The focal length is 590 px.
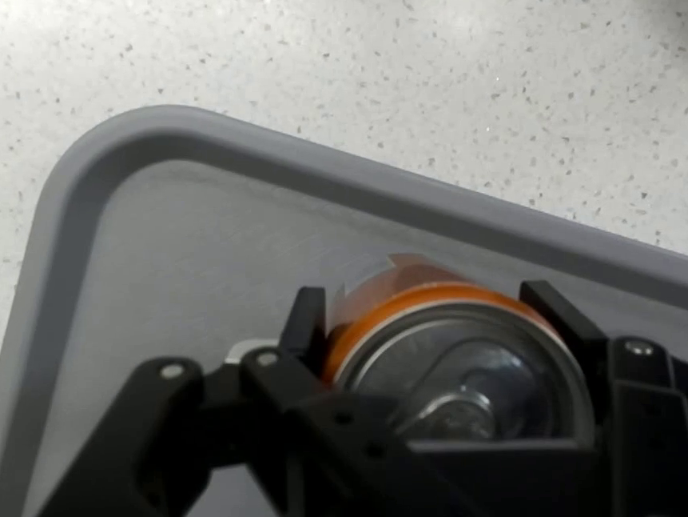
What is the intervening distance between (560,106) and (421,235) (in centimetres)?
7.7

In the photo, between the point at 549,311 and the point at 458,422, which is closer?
the point at 458,422

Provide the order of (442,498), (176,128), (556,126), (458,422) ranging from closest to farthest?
(442,498)
(458,422)
(176,128)
(556,126)

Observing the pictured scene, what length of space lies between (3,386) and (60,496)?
179mm

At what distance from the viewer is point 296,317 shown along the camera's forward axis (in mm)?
144

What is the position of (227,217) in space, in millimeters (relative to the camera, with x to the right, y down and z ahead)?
(-49, -17, 241)

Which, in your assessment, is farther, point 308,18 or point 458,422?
point 308,18

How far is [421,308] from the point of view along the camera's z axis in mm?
127

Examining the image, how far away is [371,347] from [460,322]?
0.020 metres

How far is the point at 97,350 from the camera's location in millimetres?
245

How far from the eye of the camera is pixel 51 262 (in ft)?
0.749

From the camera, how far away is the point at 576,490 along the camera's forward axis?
0.090 metres

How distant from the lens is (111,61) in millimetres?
239

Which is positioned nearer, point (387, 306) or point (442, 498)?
point (442, 498)

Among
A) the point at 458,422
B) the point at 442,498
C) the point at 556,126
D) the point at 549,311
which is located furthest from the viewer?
the point at 556,126

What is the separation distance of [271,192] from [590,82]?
0.137 metres

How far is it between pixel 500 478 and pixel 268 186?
170mm

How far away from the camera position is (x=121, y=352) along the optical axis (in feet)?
0.804

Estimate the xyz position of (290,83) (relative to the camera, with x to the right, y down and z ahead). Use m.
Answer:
(-0.022, -0.072, 0.241)

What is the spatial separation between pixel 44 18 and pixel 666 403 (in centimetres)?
25.6

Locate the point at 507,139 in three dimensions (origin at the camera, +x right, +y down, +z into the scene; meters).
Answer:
(0.067, -0.049, 0.244)

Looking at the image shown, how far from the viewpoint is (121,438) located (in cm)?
9.6

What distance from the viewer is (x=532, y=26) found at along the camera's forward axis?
241mm
